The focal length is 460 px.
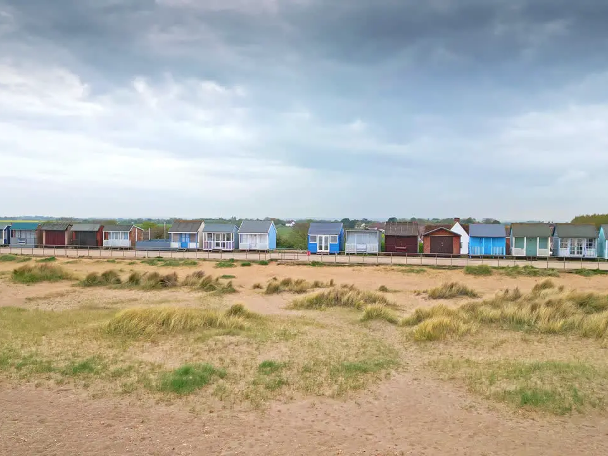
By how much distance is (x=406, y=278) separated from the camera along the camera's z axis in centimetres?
3008

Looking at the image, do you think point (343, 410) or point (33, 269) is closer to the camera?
point (343, 410)

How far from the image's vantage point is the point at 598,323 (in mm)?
13020

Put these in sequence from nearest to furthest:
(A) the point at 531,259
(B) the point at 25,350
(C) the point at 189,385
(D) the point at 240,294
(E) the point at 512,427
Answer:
(E) the point at 512,427 → (C) the point at 189,385 → (B) the point at 25,350 → (D) the point at 240,294 → (A) the point at 531,259

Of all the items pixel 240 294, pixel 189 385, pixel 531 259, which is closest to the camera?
pixel 189 385

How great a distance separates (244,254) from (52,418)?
38.9m

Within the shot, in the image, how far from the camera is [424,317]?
47.8ft

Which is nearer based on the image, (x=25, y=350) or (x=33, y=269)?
(x=25, y=350)

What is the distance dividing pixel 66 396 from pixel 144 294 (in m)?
12.8

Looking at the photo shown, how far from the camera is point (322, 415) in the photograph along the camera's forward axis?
7442 mm

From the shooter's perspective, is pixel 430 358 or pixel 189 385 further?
pixel 430 358

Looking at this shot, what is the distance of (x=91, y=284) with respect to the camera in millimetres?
23063

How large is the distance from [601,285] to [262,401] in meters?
26.1

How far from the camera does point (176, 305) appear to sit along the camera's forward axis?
17449 mm

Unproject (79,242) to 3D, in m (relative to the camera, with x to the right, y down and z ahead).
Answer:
(-25.82, 1.74, 52.57)

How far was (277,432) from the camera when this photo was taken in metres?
6.77

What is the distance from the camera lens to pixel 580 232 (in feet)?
141

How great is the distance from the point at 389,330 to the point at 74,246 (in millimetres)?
47421

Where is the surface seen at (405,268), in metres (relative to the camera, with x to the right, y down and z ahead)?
(7.85, 3.13, 35.52)

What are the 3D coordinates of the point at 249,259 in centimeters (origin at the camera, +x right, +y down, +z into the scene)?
(-487, 284, 4118)

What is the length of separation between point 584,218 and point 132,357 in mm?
85357

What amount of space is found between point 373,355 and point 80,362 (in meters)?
6.52

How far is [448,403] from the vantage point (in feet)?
26.2
